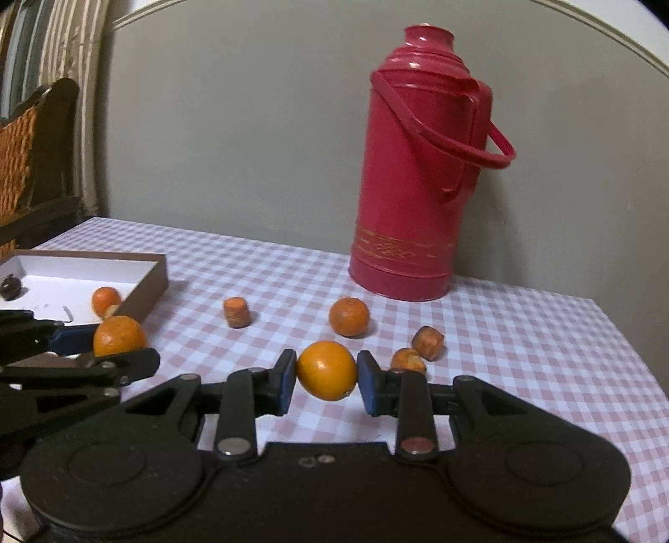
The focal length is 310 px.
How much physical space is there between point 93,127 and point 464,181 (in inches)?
34.84

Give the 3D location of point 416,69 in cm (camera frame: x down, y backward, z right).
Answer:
(-24.4, -28.5, 10.4)

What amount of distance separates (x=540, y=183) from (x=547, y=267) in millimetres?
155

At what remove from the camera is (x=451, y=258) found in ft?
1.331

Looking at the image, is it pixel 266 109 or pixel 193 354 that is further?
pixel 266 109

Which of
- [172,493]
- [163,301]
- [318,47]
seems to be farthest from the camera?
[318,47]

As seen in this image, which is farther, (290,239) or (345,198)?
(290,239)

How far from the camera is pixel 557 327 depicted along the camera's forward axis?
0.357 meters

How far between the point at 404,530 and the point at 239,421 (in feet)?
0.148

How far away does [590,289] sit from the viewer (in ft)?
1.477

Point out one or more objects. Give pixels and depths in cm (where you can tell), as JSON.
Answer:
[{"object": "carrot stub", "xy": [237, 312], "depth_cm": 31.4}, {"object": "wicker chair", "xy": [25, 167]}, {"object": "smooth orange fruit", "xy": [327, 369], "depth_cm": 13.4}]

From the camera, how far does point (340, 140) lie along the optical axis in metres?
0.489

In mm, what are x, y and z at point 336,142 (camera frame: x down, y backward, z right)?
(-237, -492, 18)

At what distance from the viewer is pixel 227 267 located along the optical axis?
0.448 meters

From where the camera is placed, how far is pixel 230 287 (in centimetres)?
39.7

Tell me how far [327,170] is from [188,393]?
0.494m

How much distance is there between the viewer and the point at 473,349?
313mm

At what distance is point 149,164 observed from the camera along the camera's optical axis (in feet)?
1.988
